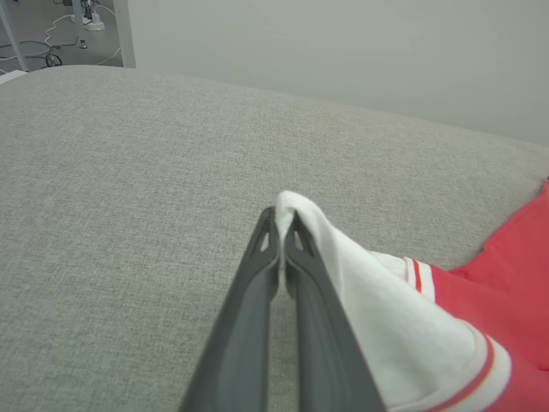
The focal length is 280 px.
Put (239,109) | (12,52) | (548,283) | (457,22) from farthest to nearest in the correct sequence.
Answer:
(12,52)
(457,22)
(239,109)
(548,283)

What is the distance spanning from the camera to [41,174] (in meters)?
0.195

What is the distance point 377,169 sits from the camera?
0.262 meters

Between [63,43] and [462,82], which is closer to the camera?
[462,82]

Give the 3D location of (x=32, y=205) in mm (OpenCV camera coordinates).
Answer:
(-159, 0, 176)

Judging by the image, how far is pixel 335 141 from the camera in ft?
0.937

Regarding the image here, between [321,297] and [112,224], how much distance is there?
0.156 meters

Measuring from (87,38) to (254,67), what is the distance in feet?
4.303

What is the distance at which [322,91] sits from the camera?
24.14 inches

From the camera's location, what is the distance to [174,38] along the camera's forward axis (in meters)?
0.552

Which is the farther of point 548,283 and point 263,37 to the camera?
point 263,37

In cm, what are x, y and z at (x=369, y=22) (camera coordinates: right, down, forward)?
(18.0, -34.9, 51.3)

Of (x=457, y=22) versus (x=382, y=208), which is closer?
(x=382, y=208)

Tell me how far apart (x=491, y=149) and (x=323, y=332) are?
0.407 m

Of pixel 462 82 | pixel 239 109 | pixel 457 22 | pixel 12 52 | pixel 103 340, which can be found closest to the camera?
pixel 103 340

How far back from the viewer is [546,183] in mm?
286

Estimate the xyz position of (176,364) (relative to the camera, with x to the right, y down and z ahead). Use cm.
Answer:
(-4.7, 7.6, 13.3)

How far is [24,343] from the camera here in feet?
0.415

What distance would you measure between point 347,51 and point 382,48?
67 mm

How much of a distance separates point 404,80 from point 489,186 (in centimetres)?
40.4

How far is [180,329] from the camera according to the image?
0.143 meters

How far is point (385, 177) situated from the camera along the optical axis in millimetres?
254

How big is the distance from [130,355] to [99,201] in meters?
0.104
